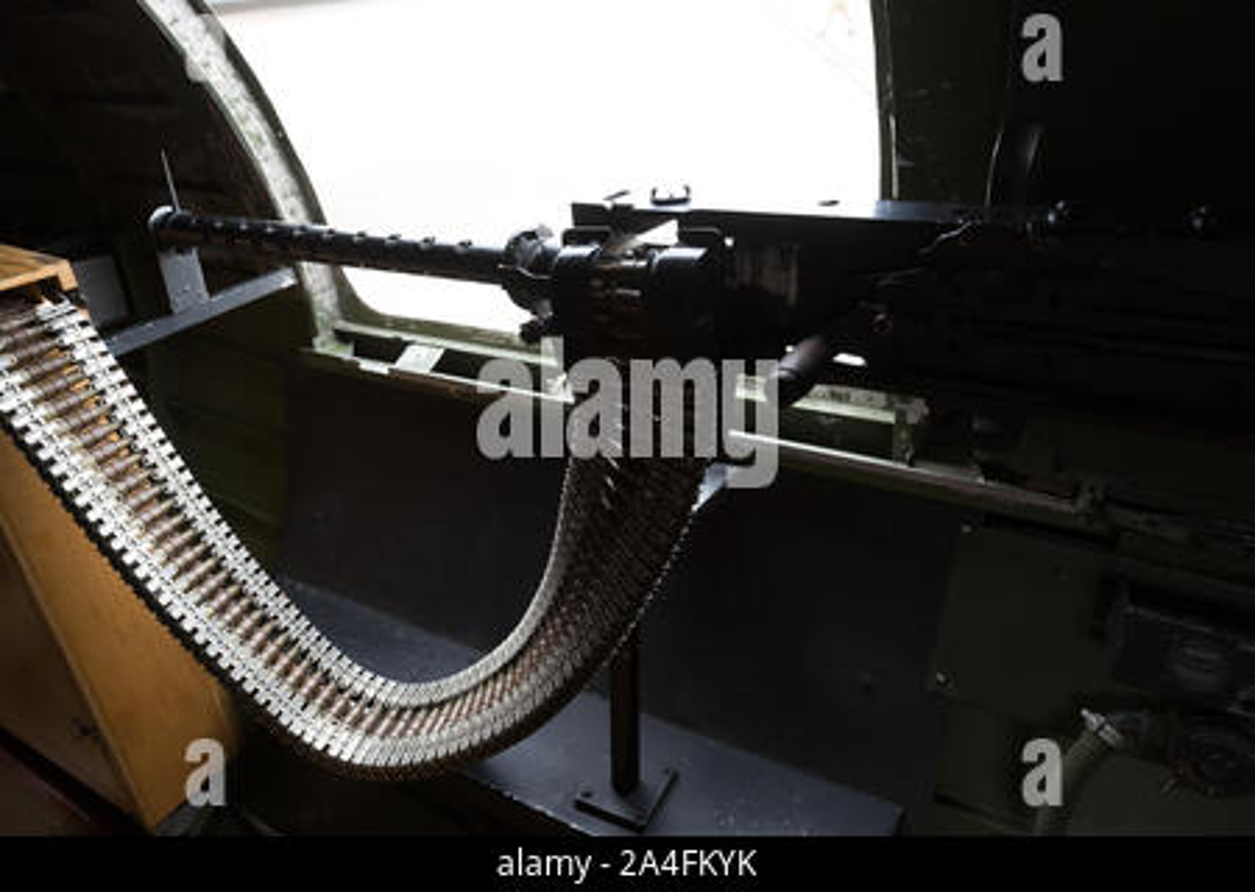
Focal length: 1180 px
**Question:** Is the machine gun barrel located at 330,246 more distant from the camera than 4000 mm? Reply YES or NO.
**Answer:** NO

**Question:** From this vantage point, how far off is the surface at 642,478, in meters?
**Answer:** Approx. 1.609 m

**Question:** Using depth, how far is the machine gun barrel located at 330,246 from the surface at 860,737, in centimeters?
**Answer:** Approx. 126.5 cm

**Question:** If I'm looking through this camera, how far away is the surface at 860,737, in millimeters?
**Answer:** Approx. 2158 mm

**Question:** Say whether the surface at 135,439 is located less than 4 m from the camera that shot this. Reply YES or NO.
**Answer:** YES

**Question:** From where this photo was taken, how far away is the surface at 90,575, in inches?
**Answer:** Approx. 83.3 in

